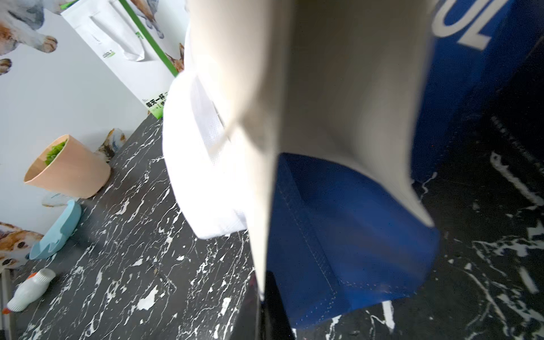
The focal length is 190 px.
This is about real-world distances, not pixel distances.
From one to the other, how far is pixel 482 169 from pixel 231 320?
13.23 inches

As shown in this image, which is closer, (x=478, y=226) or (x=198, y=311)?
(x=478, y=226)

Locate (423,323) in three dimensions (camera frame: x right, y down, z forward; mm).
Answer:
(146, 129, 174)

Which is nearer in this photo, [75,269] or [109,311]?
[109,311]

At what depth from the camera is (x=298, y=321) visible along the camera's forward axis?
0.209ft

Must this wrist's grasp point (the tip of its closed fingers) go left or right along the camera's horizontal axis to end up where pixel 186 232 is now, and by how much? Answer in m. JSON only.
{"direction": "left", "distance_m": 0.137}

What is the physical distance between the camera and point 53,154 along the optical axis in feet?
1.608

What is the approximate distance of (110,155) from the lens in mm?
655

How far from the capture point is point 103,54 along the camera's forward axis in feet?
1.491

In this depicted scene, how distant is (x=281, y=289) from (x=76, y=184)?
2.030ft

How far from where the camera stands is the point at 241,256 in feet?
0.892

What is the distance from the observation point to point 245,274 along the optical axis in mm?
259

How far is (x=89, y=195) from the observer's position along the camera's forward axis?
0.517 m

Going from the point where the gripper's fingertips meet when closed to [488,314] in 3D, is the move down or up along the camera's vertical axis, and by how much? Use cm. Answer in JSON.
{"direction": "down", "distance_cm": 6.2}

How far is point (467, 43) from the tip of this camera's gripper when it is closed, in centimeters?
18.3

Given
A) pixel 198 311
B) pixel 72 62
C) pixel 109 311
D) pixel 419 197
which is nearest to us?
pixel 419 197

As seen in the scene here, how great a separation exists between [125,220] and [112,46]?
1.243 feet

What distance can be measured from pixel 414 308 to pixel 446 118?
0.542 feet

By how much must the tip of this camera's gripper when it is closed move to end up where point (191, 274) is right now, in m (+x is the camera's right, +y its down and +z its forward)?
(-0.111, 0.095, 0.196)

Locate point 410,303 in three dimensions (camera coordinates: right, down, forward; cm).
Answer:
(14.2, 11.8, 18.4)

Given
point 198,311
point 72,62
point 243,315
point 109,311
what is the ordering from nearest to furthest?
point 243,315 → point 198,311 → point 109,311 → point 72,62

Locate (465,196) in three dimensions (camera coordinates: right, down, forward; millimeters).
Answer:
(219, 24, 206)

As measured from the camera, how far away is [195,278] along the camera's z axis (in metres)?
0.285

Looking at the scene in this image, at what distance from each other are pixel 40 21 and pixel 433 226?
0.901 meters

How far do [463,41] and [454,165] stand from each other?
0.519 ft

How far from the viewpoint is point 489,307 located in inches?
6.46

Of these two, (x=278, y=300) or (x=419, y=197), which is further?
(x=419, y=197)
